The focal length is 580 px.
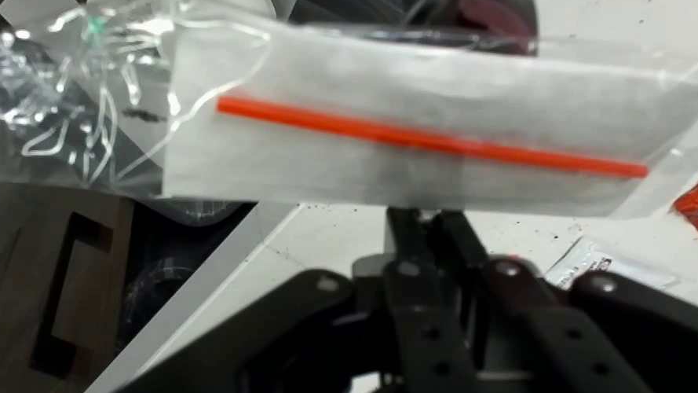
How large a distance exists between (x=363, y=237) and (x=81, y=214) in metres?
0.441

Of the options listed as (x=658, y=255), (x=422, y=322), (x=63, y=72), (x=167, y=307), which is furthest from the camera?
(x=658, y=255)

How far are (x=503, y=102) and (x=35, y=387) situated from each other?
1.940ft

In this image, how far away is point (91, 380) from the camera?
0.475m

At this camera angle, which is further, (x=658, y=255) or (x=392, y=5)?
(x=392, y=5)

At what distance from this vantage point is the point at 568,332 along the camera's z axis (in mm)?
100

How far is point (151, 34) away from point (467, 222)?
0.092m

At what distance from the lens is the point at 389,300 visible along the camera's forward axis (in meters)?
0.113

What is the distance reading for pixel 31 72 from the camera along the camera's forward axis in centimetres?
12.3

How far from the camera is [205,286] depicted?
368 mm

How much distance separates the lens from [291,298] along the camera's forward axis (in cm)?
11.5

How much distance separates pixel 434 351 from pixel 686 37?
12.13 inches

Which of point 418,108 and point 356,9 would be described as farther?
point 356,9

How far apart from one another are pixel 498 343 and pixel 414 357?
0.033m

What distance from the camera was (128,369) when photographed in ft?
1.298

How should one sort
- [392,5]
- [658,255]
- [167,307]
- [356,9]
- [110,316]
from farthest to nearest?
[356,9], [392,5], [110,316], [658,255], [167,307]

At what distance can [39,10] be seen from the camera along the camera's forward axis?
2.126 feet

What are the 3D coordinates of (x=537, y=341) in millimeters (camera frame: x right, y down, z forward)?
(31, 24, 98)

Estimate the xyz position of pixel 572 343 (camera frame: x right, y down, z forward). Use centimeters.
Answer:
(3.7, 2.4, 9.7)

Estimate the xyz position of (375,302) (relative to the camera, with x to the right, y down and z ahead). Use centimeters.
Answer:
(0.6, 2.3, 12.3)

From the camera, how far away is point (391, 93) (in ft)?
0.421

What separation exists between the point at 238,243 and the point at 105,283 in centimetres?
26.4
